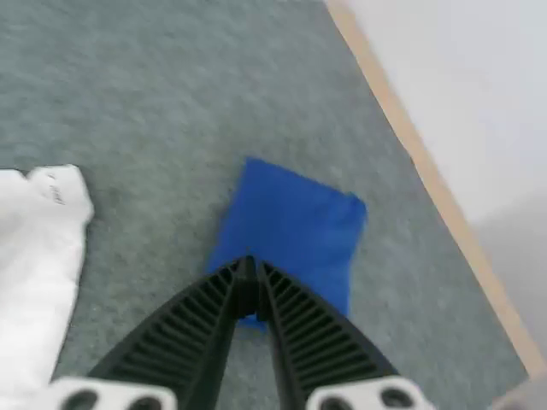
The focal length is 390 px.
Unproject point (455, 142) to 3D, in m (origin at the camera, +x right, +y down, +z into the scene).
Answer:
(0.239, -0.076, 0.500)

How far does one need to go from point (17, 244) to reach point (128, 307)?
10.7 cm

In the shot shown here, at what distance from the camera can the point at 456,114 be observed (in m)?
0.488

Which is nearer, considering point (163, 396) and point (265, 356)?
point (163, 396)

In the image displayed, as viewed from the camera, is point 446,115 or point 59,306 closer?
point 59,306

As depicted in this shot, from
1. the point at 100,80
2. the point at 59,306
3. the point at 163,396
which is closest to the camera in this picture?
the point at 163,396

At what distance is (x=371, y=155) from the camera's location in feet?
1.573

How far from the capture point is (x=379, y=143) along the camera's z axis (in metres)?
0.491

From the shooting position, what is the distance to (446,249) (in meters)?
0.452

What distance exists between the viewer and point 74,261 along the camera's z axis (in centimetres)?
33.5

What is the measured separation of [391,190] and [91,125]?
338 mm

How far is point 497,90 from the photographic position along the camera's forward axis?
0.439m

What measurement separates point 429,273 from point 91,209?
1.167 ft

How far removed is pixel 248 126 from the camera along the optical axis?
44.4 cm

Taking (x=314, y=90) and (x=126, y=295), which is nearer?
(x=126, y=295)

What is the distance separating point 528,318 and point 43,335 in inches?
20.84

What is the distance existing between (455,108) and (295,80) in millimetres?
203

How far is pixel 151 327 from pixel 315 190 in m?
0.319

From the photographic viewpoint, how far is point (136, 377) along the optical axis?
0.080m

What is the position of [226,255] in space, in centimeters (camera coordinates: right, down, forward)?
(-3.9, 4.8, 34.7)

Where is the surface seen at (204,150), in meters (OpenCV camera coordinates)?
(-0.070, -0.055, 0.416)

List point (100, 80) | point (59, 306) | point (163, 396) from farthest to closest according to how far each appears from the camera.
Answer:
point (100, 80), point (59, 306), point (163, 396)

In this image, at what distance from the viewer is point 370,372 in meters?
0.082
